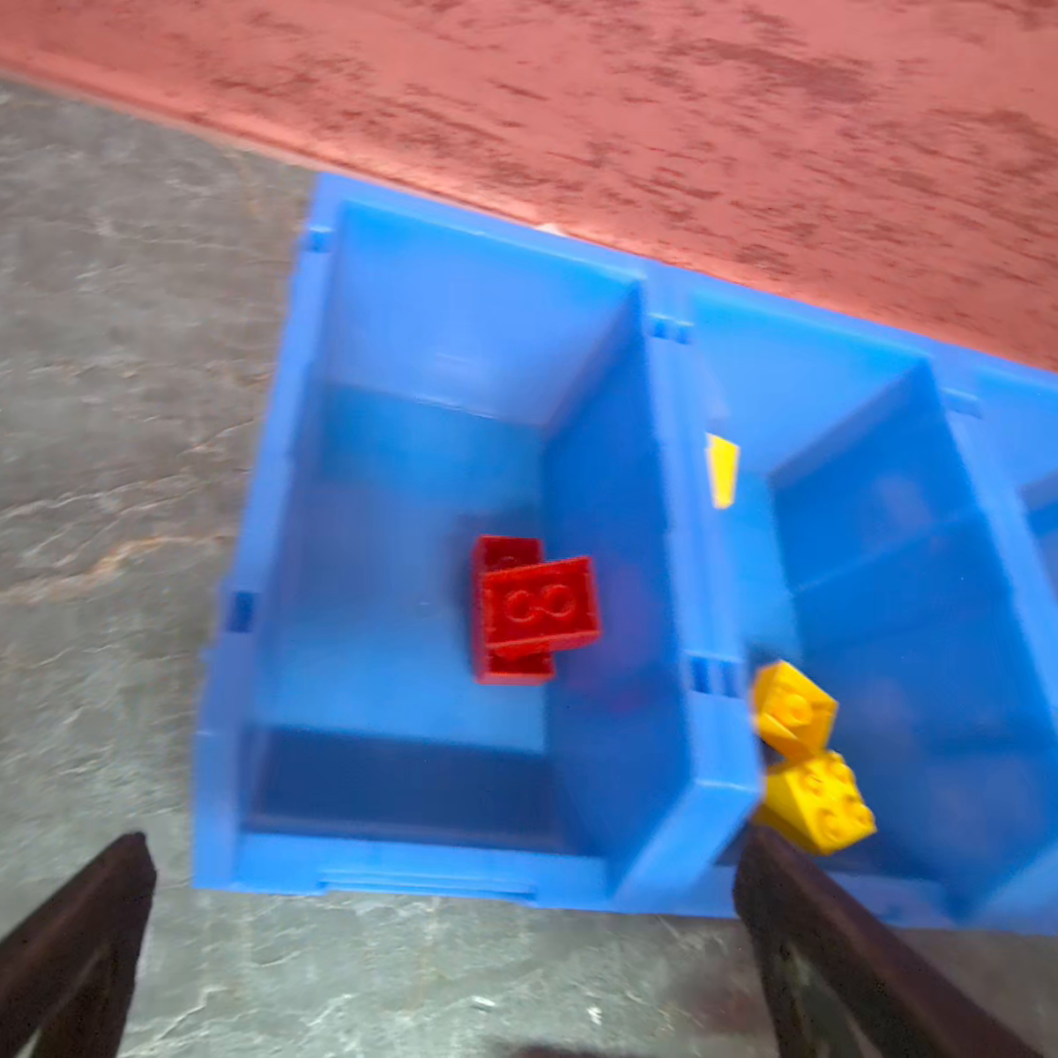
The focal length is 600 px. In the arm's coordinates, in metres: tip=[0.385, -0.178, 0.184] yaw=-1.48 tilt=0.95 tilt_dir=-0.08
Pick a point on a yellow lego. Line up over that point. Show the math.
Yellow lego: at (817, 813)
Going straight down, the gripper lands at: (353, 856)
Gap right in the picture ≈ 0.198 m
Gap up in the picture ≈ 0.013 m
Picture right, in the arm's axes = (cos(yaw), sin(yaw)) = (cos(-1.48), sin(-1.48)) = (0.091, -0.996)
Picture up, in the arm's axes = (-sin(yaw), cos(yaw)) = (0.996, 0.091)
Move = gap right × picture right + gap up × picture up = 0.198 × (0.091, -0.996) + 0.013 × (0.996, 0.091) = (0.031, -0.196) m
Target = tip + move = (0.385, -0.178) + (0.031, -0.196) = (0.416, -0.374) m
Distance to move = √(0.031² + (-0.196)²) = 0.198 m
Lined up already (within 0.02 m)? 0.198 ≥ 0.02, so no
